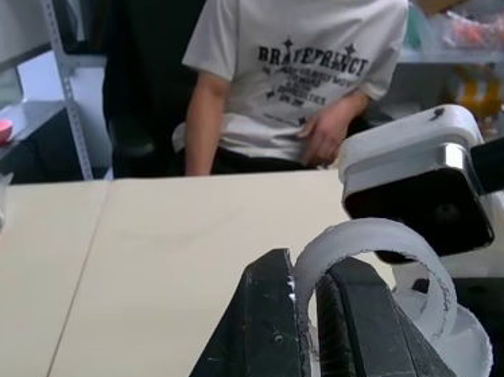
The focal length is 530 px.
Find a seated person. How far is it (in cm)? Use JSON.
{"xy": [295, 51], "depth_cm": 109.6}
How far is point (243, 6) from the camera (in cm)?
105.8
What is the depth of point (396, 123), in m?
0.179
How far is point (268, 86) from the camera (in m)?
1.138
